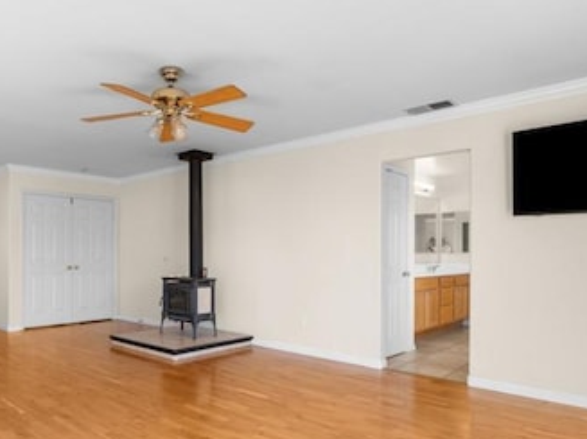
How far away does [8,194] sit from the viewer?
635cm

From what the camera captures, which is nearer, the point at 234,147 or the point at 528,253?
the point at 528,253

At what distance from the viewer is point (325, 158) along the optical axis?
5504mm

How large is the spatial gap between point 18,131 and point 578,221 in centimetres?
528

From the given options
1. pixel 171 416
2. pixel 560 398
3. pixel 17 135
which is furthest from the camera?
pixel 17 135

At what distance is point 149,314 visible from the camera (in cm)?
721

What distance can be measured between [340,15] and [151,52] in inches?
47.5

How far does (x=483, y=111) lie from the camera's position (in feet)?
15.1

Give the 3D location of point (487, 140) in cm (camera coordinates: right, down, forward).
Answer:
(162, -66, 457)

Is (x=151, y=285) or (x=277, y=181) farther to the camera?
(x=151, y=285)

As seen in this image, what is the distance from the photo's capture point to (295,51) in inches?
128

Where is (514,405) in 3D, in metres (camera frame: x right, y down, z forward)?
(1.66, 1.48, 3.92)

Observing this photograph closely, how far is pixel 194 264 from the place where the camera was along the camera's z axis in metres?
5.84

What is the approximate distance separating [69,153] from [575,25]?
5.25 m

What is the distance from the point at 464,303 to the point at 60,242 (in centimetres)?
654

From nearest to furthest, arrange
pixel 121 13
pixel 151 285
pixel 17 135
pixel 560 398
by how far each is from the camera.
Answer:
pixel 121 13, pixel 560 398, pixel 17 135, pixel 151 285

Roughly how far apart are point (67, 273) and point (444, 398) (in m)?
5.81

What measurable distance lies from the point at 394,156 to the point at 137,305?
4768 millimetres

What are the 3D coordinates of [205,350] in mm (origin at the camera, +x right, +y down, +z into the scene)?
(-1043, 1515, 5176)

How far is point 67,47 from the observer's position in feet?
9.50

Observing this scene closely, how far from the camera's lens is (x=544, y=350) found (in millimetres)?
4177

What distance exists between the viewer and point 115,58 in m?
3.09

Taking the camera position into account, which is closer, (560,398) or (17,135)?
(560,398)
